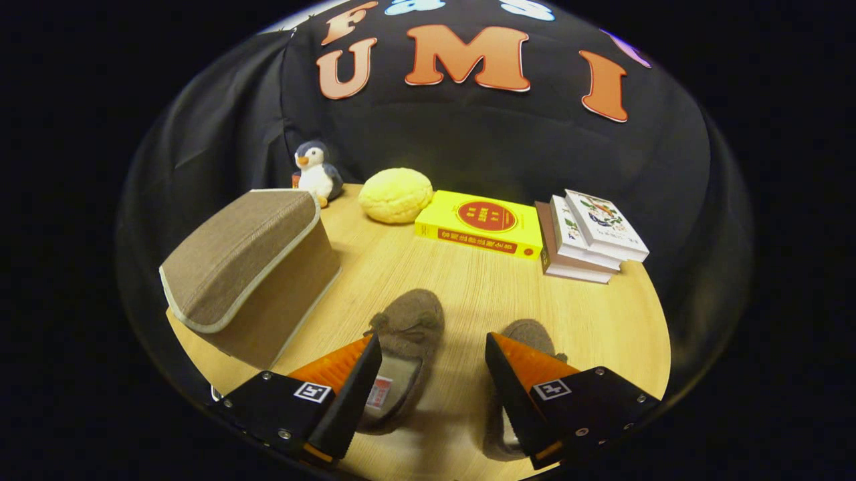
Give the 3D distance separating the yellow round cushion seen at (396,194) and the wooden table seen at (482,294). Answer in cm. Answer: 29.6 cm
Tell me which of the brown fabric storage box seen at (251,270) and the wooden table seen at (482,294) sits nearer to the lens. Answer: The brown fabric storage box
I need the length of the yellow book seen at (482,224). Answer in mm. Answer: 270 mm
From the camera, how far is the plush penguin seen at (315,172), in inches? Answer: 20.5 in
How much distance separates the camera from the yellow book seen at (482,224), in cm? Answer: 45.3 cm
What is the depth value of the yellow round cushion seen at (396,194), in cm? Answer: 45.8 cm
